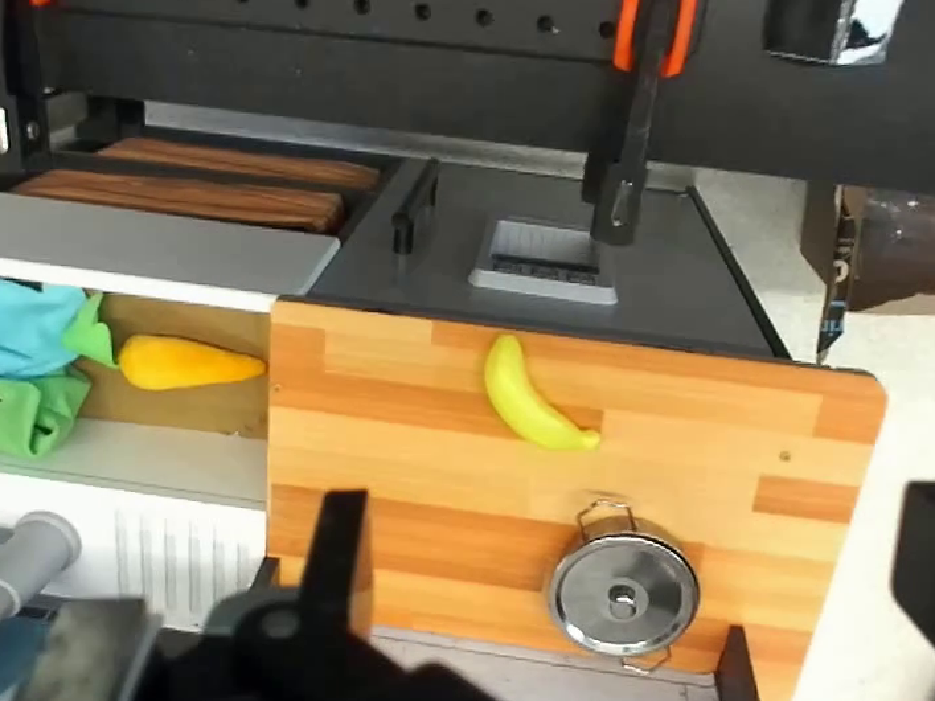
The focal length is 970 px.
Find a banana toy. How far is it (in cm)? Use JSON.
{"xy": [527, 408], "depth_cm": 60.3}
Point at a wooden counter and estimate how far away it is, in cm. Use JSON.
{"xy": [394, 453], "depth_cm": 66.0}
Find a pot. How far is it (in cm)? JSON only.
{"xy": [626, 594], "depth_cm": 64.6}
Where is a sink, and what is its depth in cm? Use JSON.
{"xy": [62, 244], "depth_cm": 70.2}
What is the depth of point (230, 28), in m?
0.423
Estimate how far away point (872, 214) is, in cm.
98.4
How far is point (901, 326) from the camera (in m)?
1.211
